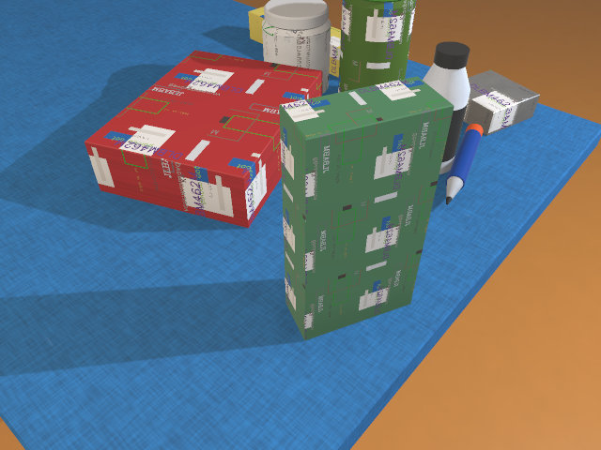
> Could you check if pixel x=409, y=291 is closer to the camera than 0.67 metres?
Yes
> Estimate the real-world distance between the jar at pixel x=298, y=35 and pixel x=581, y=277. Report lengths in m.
1.337 metres
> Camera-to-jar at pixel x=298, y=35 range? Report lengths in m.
0.583 metres
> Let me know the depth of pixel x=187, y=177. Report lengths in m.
0.458 metres
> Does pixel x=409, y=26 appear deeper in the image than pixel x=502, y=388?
No
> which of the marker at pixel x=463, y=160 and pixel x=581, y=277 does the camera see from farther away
Pixel x=581, y=277
